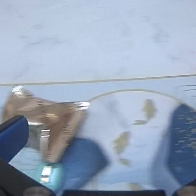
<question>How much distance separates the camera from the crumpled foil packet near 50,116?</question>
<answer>approx. 298 millimeters</answer>
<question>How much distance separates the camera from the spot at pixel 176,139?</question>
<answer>approx. 348 millimeters</answer>
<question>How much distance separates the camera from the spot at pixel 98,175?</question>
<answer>approx. 305 millimeters</answer>
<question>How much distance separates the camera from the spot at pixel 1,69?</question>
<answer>approx. 380 millimeters</answer>
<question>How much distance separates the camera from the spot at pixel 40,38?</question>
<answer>approx. 432 millimeters</answer>
